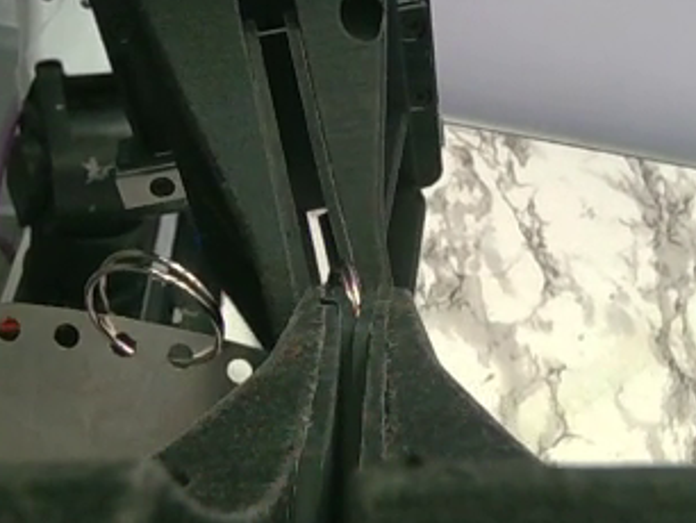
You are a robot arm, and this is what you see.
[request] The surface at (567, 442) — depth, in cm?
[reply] 53.3cm or so.
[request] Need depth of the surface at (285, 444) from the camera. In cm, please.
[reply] I'd estimate 8.4cm.
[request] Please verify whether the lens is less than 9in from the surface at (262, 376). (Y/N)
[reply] Y.
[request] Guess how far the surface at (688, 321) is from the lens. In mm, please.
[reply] I'd estimate 631mm.
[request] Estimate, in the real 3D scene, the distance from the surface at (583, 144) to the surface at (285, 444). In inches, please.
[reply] Best guess: 28.7in.
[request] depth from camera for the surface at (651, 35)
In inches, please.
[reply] Roughly 29.6in.
